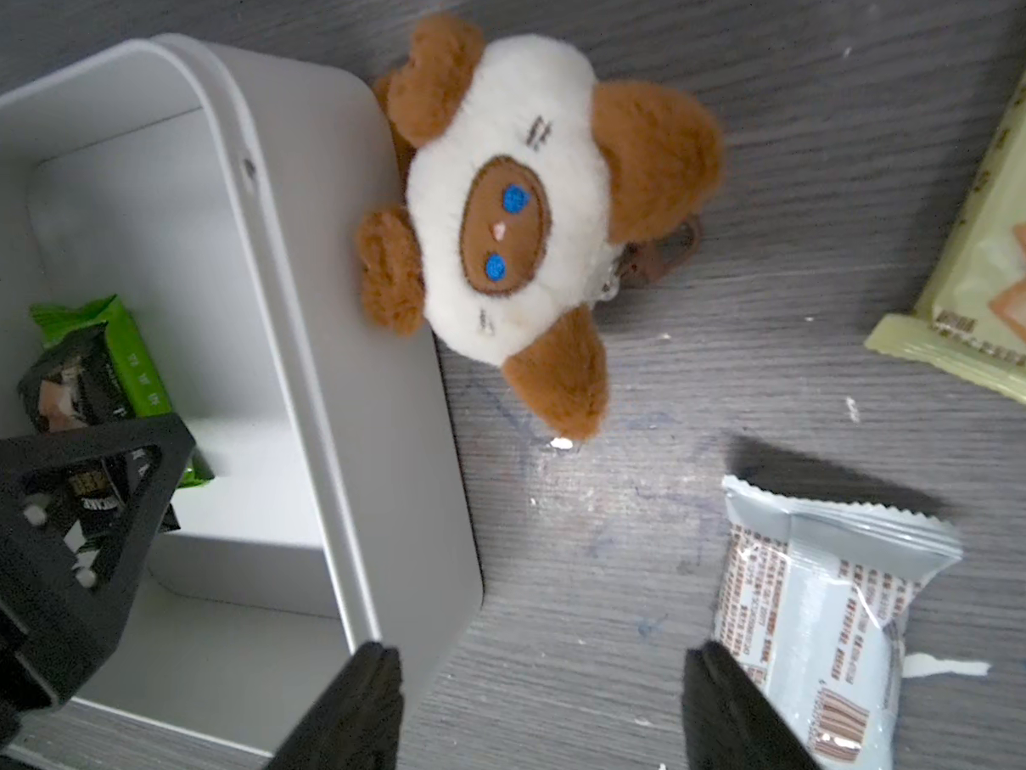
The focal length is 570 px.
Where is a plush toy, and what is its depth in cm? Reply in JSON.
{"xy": [556, 166], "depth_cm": 12.1}
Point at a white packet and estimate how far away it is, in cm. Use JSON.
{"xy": [827, 570], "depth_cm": 14.2}
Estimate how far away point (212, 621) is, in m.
0.244
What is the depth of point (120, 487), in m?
0.190
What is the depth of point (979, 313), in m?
0.119
